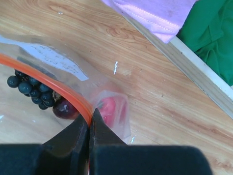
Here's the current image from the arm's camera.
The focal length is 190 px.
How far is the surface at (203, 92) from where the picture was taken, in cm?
About 40.1 cm.

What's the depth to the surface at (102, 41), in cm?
About 38.1 cm.

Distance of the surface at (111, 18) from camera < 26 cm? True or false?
False.

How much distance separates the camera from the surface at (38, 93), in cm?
About 28.2 cm.

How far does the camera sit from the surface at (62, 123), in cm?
About 35.5 cm.

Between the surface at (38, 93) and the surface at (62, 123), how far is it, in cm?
About 9.5 cm.

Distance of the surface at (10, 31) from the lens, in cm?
About 35.7 cm.

